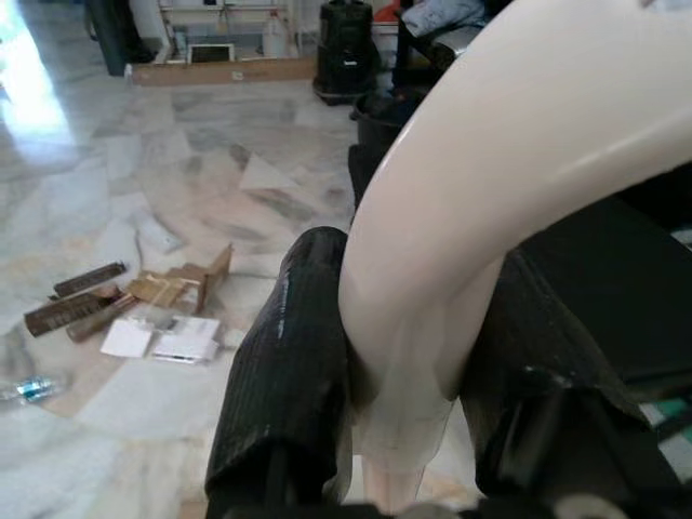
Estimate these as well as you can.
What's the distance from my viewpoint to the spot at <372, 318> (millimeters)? 69
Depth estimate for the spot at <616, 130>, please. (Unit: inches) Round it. 3
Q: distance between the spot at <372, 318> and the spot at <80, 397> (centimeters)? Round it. 105
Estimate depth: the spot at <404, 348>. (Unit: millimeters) 68
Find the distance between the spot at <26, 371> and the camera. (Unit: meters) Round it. 0.95
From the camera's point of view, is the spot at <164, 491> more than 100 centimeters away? no
